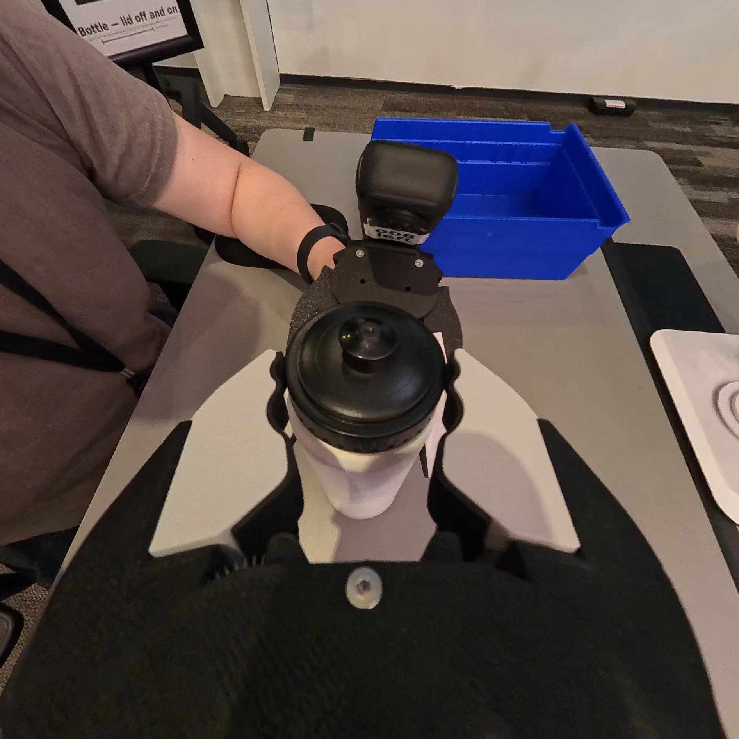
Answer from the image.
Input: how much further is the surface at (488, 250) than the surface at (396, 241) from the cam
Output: 180 mm
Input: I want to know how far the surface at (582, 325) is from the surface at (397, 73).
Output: 2729 mm
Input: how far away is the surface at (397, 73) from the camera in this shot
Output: 2212 mm
